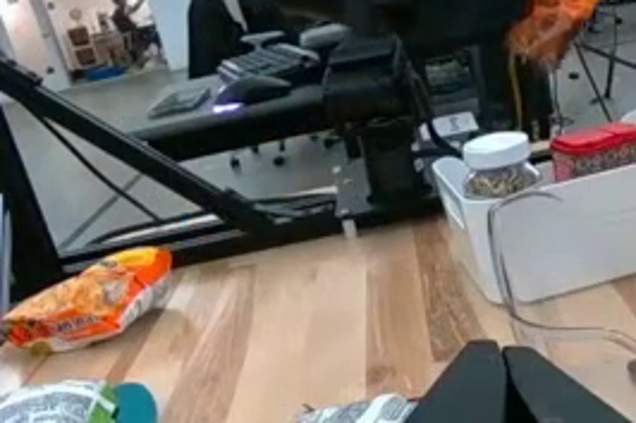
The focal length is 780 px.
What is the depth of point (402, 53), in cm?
69.7
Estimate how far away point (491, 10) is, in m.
0.54
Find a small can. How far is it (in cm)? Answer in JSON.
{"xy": [608, 146], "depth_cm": 58.4}
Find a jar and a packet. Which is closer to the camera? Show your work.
Jar: at (496, 154), depth ≈ 51.8 cm
Packet: at (82, 311), depth ≈ 61.2 cm
Depths: 51.8 < 61.2
Answer: jar
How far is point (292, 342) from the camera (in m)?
0.56
